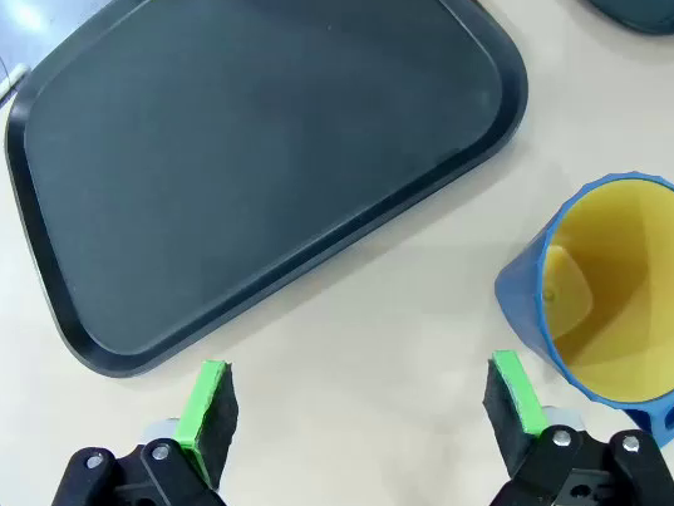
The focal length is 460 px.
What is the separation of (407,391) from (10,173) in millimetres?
331

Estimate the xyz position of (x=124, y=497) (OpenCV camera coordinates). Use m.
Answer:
(-0.050, 0.057, 0.088)

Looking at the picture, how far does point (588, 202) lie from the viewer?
0.144 meters

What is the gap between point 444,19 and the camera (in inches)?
10.29

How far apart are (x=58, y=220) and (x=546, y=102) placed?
345mm

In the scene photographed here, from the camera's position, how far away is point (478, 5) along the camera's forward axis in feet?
0.810

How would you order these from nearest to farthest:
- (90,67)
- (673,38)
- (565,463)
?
(565,463), (673,38), (90,67)

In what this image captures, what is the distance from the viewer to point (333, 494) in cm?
24.7

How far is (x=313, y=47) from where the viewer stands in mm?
273

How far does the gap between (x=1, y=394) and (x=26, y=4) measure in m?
2.037

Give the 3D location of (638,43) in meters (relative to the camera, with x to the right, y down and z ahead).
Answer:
(0.208, -0.146, 0.243)

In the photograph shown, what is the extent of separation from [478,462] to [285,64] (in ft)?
0.891

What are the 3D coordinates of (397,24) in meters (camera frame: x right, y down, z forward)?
(0.038, -0.147, 0.266)

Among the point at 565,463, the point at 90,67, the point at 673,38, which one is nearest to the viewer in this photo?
the point at 565,463

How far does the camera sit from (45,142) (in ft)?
0.988

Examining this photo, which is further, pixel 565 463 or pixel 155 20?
pixel 155 20

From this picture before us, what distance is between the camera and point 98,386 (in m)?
0.277

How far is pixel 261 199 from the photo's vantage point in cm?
26.8

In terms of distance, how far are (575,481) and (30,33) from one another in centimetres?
214.5

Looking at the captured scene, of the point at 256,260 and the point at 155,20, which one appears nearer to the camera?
the point at 256,260

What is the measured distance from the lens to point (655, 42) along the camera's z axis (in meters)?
0.240

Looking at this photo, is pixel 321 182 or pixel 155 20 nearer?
pixel 321 182

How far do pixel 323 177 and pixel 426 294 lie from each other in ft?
0.294
